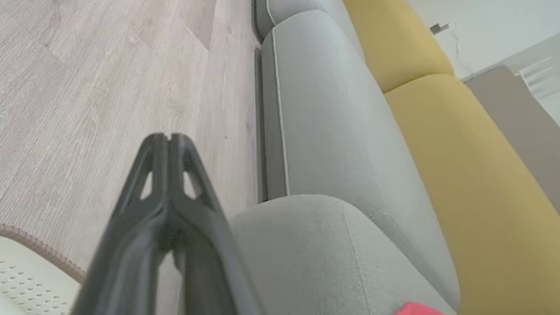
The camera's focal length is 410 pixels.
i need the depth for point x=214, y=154 111.4 centimetres.
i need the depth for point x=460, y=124 178.4 centimetres.
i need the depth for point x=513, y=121 201.8 centimetres.
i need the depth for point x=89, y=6 86.5 centimetres.
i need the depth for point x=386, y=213 104.4 centimetres.
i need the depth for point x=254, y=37 192.3 centimetres.
